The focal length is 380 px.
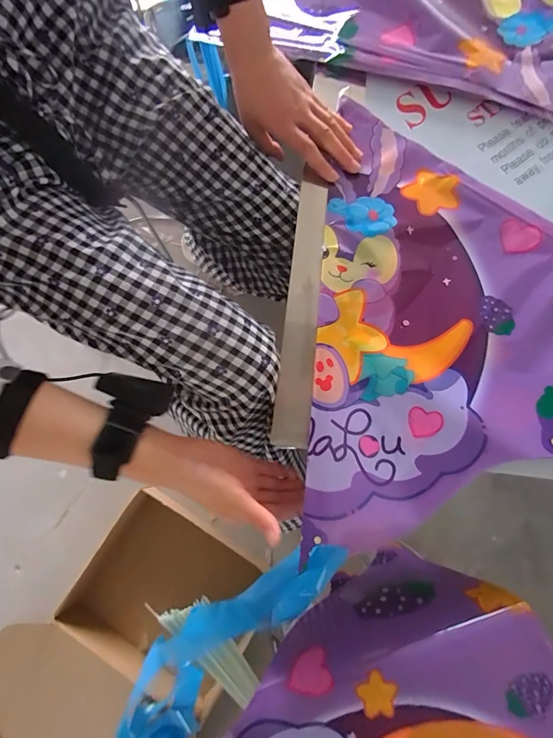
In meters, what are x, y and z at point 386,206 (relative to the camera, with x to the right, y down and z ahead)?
(0.122, -0.181, 0.426)

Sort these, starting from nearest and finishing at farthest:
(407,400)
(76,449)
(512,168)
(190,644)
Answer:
(76,449)
(407,400)
(512,168)
(190,644)

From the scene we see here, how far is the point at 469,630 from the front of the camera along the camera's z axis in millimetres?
365

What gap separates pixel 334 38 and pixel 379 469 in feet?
1.73

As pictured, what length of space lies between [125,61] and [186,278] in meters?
0.23

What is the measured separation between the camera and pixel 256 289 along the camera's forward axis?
556mm

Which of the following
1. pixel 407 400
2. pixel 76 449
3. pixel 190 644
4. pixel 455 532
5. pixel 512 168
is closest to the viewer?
pixel 76 449

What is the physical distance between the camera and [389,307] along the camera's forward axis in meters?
0.40

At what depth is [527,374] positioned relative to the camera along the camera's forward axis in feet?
1.25

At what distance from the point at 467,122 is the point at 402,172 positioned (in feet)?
0.35

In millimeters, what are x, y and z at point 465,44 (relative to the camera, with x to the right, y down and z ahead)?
(229, -394, 464)

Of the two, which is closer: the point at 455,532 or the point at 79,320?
the point at 79,320

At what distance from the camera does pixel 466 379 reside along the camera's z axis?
1.248 feet

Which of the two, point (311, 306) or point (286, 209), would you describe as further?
point (286, 209)

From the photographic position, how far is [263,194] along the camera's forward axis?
0.44 metres

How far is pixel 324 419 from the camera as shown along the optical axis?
14.30 inches

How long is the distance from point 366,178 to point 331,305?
173 millimetres

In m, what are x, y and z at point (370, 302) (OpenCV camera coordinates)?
(0.099, -0.071, 0.404)

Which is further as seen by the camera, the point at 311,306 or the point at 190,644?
the point at 190,644

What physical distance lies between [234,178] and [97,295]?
208 millimetres

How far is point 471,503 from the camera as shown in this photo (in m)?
0.77

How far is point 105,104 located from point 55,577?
0.82 m

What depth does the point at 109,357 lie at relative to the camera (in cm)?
93.8
